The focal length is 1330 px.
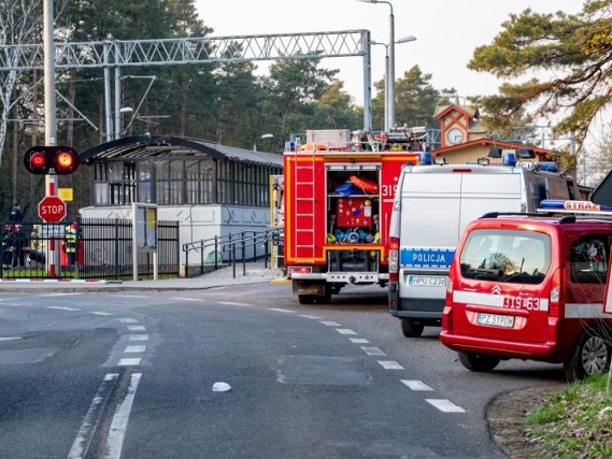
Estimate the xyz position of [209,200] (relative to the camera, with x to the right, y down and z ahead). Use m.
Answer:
(-3.66, -1.10, 50.26)

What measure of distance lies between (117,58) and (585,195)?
1926cm

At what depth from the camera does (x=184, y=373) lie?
13.7 m

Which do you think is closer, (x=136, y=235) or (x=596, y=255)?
(x=596, y=255)

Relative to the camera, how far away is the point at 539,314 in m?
13.2

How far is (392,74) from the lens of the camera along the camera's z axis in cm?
4205

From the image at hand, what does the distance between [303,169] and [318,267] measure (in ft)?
6.21

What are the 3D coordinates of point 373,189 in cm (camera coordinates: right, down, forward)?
(130, -76, 2547)

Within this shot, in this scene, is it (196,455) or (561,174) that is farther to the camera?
(561,174)

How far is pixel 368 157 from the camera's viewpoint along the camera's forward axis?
995 inches

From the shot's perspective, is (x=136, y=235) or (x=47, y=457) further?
(x=136, y=235)

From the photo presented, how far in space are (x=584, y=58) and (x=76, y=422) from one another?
23795 millimetres

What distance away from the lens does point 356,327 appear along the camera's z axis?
67.5 ft

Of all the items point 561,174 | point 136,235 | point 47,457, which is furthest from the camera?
point 136,235

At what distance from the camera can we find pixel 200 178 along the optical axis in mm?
50543

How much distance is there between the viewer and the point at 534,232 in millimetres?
13540

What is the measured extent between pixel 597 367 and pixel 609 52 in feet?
51.5

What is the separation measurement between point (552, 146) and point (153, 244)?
12146mm

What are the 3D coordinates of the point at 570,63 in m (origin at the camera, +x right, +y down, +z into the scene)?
(6.53, -4.09, 32.79)

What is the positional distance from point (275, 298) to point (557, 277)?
16.5 metres

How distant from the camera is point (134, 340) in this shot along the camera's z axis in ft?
58.3

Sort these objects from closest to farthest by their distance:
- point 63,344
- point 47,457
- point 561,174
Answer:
point 47,457 → point 63,344 → point 561,174

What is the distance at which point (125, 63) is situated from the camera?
49.9 m
